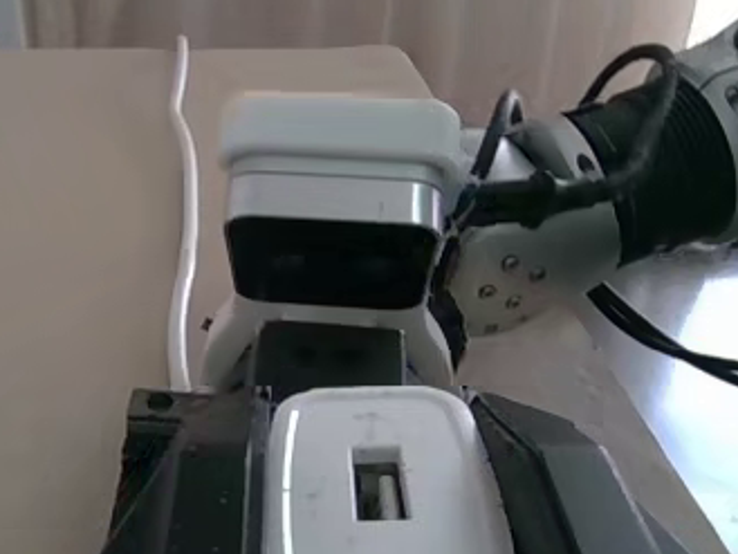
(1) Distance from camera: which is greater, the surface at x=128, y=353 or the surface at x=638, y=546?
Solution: The surface at x=128, y=353.
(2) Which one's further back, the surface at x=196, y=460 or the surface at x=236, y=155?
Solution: The surface at x=236, y=155.
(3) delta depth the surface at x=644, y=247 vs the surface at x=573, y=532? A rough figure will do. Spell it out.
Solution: Twenty-four centimetres.
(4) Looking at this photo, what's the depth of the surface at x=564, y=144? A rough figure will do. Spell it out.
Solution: Twenty-nine centimetres.
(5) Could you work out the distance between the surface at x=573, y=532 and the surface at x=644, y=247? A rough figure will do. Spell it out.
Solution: Twenty-five centimetres.
